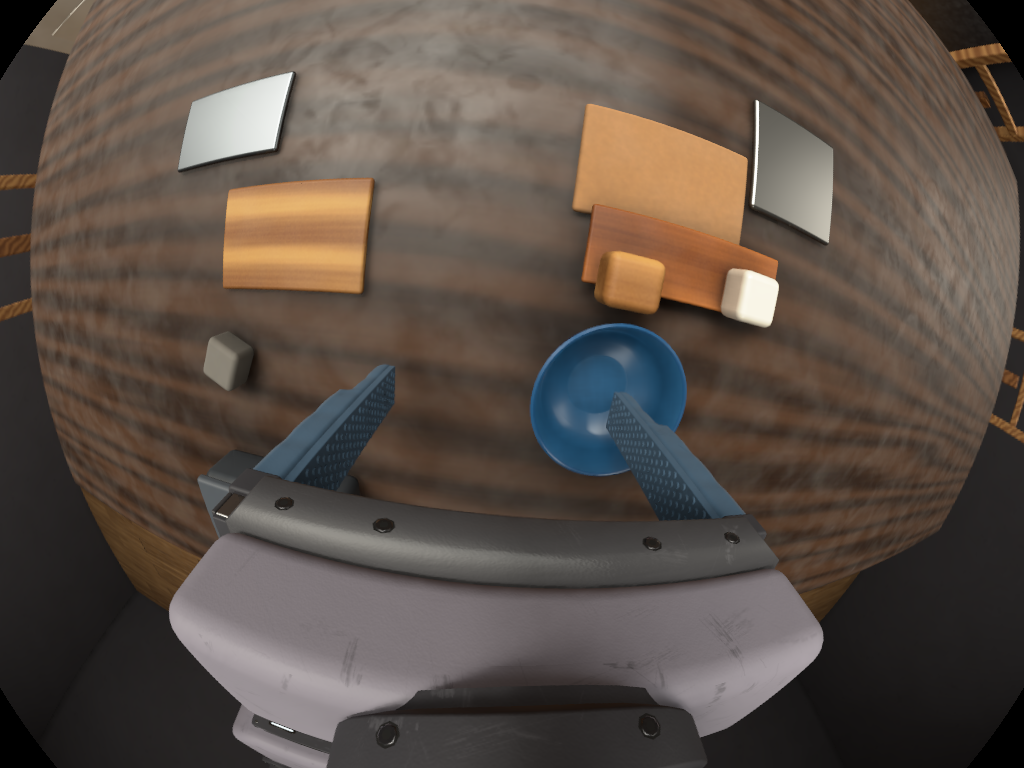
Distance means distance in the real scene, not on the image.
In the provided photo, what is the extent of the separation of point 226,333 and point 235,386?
1.70 inches

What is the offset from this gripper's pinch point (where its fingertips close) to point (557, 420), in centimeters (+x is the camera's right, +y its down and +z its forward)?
(3.6, 1.7, 3.5)

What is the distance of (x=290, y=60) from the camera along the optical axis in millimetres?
157

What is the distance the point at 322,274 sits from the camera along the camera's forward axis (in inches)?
8.41

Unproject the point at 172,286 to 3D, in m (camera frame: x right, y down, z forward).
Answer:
(-0.304, -0.087, 0.210)

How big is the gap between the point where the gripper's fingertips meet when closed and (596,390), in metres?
0.074

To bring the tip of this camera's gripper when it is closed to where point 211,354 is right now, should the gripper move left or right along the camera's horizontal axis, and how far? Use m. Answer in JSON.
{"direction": "left", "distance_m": 0.225}

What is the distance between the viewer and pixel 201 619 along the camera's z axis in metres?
0.033

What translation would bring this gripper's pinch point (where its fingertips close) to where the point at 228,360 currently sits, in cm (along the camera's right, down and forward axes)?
(-20.6, -2.6, 0.0)

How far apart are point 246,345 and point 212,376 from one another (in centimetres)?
3.8

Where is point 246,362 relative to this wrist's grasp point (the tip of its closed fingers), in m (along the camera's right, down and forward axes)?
(-0.201, -0.025, 0.017)

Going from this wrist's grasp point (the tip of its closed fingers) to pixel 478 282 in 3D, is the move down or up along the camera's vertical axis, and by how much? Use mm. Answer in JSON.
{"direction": "up", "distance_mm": 74}

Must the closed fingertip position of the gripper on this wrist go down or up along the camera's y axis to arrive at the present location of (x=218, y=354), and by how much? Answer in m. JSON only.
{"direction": "up", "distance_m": 0.030}

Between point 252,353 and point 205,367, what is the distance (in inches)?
1.72

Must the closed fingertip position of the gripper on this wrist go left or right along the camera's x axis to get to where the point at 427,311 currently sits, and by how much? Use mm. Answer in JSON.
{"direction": "left", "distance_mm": 52}

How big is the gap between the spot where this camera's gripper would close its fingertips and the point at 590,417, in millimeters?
76

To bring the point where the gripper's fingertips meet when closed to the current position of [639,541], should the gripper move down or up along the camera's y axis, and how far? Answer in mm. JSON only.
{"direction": "down", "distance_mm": 27}

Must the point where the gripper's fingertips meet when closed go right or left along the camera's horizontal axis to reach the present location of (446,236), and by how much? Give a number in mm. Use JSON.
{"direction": "left", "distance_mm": 38}

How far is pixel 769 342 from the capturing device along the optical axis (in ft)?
0.801

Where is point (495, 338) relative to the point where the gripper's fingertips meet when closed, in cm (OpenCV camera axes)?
(-0.6, -3.9, 3.1)
